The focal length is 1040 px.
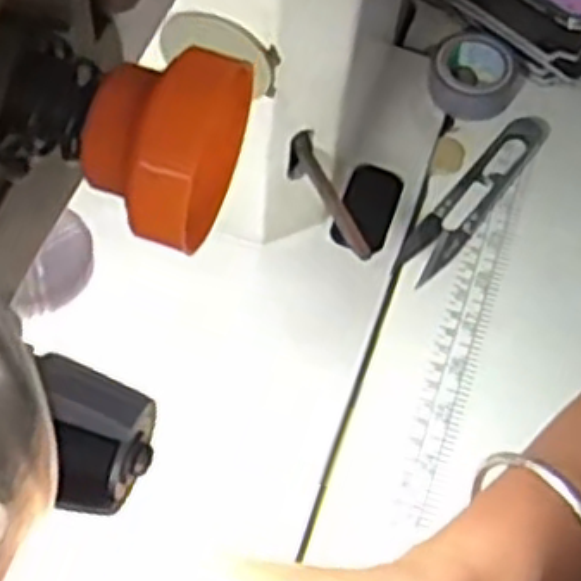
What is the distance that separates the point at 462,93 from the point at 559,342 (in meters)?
0.150

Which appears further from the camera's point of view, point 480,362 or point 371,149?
point 371,149

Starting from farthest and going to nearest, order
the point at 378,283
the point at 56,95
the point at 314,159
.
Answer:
the point at 378,283 → the point at 314,159 → the point at 56,95

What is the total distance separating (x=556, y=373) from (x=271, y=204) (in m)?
0.161

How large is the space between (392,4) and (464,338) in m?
0.234

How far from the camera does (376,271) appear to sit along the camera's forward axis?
1.709ft

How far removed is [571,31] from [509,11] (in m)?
0.038

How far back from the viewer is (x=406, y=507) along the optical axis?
462 millimetres

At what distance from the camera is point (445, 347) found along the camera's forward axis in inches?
19.71

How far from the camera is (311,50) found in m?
0.403

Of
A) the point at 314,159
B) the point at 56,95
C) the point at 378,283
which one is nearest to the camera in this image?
the point at 56,95

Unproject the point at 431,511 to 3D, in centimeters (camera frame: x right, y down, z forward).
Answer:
(6.3, 9.8, 46.1)

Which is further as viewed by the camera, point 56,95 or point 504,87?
point 504,87

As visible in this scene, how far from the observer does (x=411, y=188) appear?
550 millimetres

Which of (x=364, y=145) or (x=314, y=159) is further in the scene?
(x=364, y=145)

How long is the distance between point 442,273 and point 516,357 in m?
0.059

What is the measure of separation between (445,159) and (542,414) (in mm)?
157

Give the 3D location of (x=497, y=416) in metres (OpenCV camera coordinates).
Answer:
(0.097, 0.059, 0.479)

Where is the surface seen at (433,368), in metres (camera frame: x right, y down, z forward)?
(0.069, 0.037, 0.495)

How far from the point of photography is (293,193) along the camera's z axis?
51.3 centimetres

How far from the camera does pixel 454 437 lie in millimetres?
478

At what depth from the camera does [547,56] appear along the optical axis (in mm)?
561

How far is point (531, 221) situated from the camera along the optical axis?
534mm
